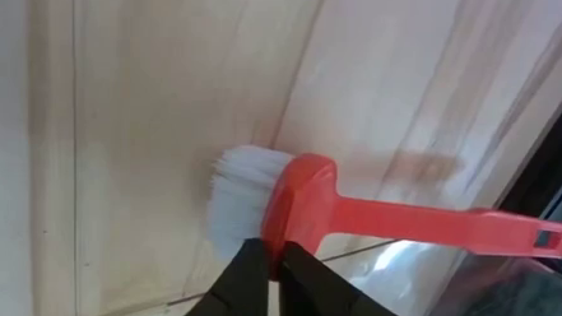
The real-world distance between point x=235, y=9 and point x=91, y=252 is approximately eighty-one millimetres.
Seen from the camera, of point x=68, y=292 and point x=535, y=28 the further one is point x=535, y=28.
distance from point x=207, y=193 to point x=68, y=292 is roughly fifty-four millimetres
